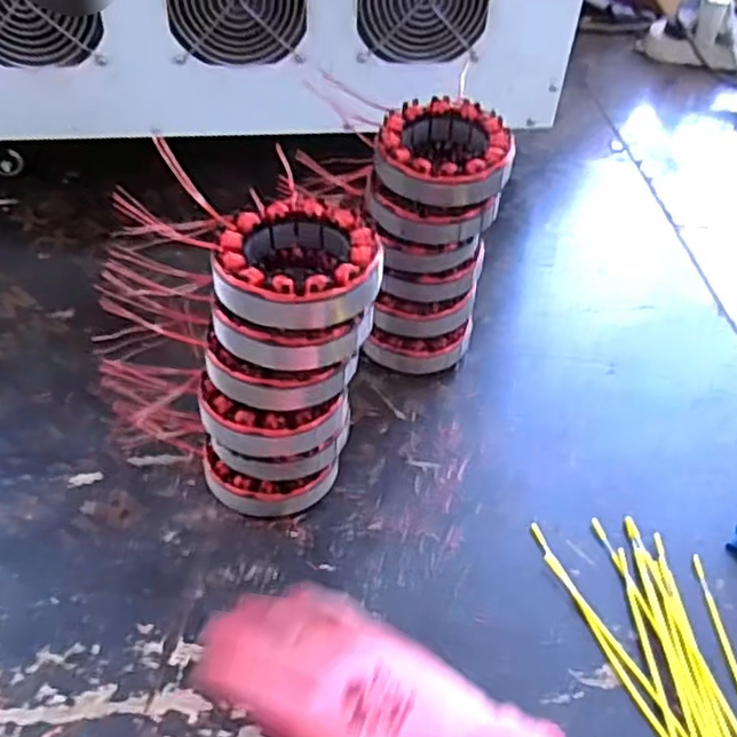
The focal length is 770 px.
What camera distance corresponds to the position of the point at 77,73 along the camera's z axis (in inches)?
26.39

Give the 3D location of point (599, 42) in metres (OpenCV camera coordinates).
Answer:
(0.304, -0.430, 1.015)

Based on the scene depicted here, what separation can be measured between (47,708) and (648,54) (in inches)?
39.02

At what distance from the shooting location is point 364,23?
0.67 metres

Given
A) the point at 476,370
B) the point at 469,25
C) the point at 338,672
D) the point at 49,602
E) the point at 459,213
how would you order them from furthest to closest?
the point at 469,25
the point at 476,370
the point at 459,213
the point at 49,602
the point at 338,672

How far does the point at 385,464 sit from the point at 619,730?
215 millimetres

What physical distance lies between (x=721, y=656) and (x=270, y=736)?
25.9 cm

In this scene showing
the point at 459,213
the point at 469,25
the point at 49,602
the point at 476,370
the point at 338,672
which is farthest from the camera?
the point at 469,25

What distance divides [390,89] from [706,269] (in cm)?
33.3

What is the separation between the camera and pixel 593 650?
444 millimetres

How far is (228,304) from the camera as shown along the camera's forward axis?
0.39 m

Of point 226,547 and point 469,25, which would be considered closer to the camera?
point 226,547

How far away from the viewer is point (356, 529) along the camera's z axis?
496 millimetres

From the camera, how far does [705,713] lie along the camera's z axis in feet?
1.37

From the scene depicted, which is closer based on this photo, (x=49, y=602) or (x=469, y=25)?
(x=49, y=602)

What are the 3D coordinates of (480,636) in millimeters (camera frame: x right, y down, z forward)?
(65, 156, 446)

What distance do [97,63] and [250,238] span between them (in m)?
0.36

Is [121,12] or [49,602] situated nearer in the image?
[49,602]

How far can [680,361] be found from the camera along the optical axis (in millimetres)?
613

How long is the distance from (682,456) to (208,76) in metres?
0.51

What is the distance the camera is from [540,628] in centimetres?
45.3

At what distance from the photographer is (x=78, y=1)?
0.62 metres

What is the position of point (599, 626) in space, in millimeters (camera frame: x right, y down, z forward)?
(136, 152, 454)
